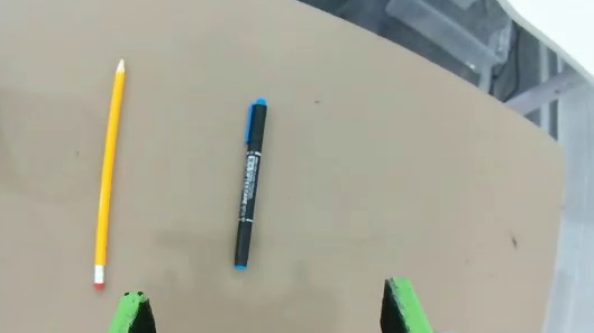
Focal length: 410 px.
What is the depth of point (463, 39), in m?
1.400
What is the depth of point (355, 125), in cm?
33.3
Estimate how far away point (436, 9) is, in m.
1.441
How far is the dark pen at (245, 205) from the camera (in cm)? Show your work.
True size ≈ 13.0 cm
Edge pixels: (238, 268), (259, 99)
Apparent size = √((259 − 238)² + (268 − 99)²) = 170 px
Distance = focal length × true size / apparent size = 410 × 13.0 / 170 = 31.4 cm
